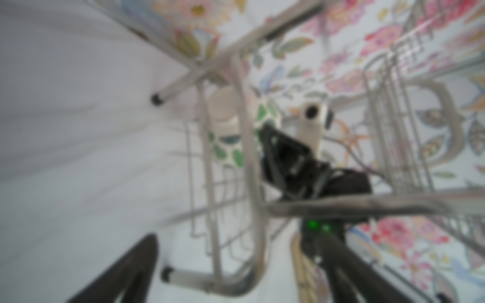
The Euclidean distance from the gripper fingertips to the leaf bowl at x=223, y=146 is 13.2 cm.
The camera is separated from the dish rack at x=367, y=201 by 11.6 cm.
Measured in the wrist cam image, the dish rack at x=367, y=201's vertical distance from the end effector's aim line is 0.5 cm up.
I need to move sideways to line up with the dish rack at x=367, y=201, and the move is 8.8 cm right.
